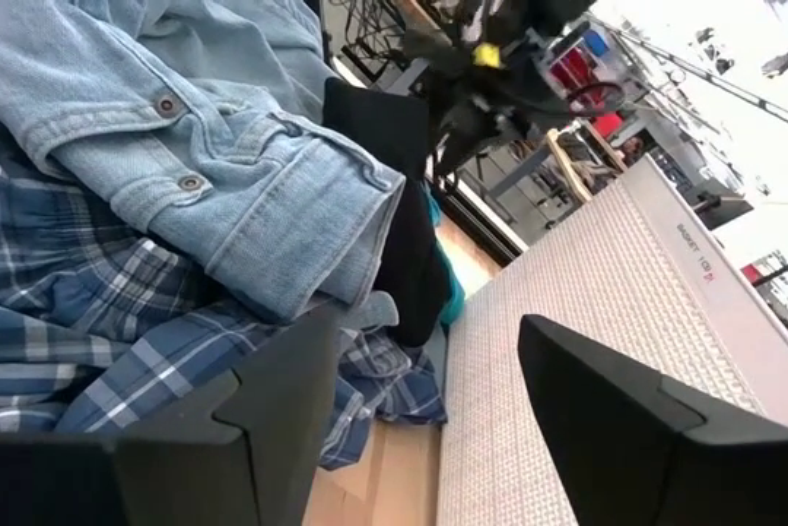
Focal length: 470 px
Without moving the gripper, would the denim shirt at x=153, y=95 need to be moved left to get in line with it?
no
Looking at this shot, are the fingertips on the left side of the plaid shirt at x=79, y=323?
no
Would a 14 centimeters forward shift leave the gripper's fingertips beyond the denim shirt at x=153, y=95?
yes
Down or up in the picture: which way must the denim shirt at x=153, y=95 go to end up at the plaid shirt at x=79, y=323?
down
